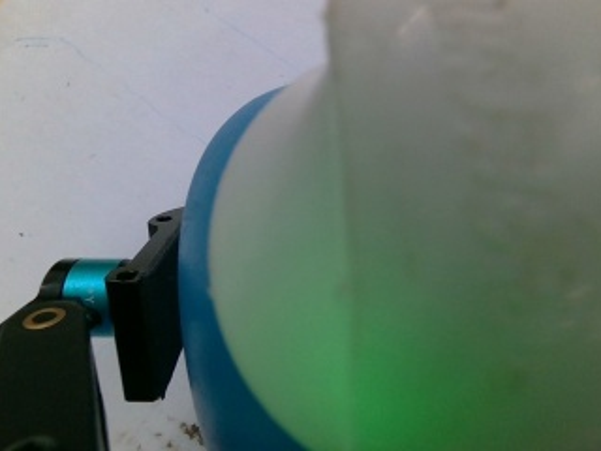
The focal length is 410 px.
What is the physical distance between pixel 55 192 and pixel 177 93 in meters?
0.09

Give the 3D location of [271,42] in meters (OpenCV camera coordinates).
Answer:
(-0.018, -0.114, 0.252)

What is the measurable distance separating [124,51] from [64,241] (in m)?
0.12

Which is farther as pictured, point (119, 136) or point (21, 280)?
point (119, 136)

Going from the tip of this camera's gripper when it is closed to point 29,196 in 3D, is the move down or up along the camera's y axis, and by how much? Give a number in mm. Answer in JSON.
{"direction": "up", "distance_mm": 23}

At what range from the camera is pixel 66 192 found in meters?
0.22

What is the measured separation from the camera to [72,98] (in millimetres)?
237

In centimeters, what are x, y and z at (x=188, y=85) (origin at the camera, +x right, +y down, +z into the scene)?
(-6.7, -8.4, 24.2)

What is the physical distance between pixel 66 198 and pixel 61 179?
1.2 cm

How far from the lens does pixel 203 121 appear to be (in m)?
0.24

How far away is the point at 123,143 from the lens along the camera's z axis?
0.23 m

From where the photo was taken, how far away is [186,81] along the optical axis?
0.24 m

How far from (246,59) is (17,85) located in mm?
139

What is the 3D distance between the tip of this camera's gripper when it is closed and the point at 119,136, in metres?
0.17

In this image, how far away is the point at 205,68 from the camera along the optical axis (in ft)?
0.80

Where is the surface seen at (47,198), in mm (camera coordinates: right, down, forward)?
(-142, -15, 222)

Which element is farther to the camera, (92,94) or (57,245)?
(92,94)

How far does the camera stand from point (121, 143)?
0.759 ft

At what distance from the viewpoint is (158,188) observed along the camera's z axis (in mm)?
225

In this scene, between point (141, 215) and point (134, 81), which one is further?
point (134, 81)

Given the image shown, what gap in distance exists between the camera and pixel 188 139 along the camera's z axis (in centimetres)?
23.3

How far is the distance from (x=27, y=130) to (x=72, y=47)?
5.9 cm

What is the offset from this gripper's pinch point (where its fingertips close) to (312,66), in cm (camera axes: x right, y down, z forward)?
(0.0, -10.3, 13.4)
